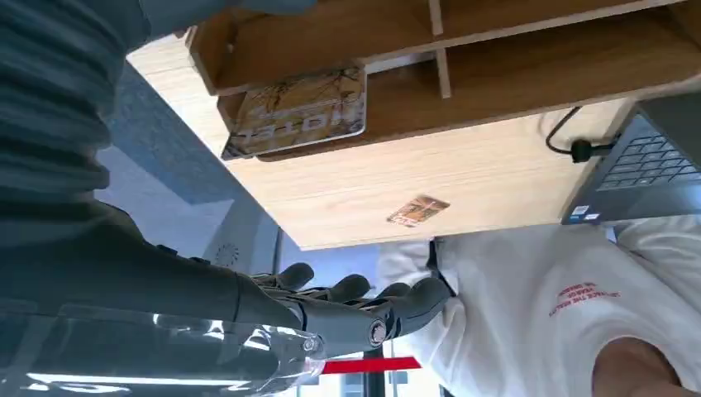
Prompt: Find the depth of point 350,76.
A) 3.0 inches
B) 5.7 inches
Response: B

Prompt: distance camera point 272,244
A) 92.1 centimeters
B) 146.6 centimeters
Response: B

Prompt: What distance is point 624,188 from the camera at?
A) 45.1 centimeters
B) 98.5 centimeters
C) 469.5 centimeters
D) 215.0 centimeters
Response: A

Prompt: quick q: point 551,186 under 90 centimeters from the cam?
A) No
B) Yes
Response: B

